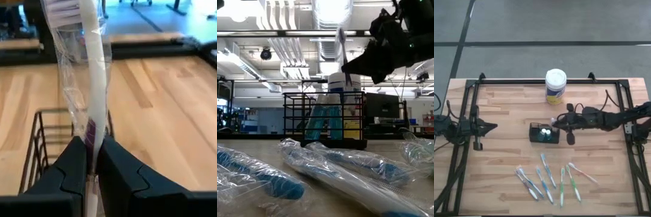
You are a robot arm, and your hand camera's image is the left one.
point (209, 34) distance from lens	3134 millimetres
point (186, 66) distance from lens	551 millimetres
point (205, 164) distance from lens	319 millimetres
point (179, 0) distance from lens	4144 millimetres
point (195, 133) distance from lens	368 millimetres
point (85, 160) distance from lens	80 millimetres
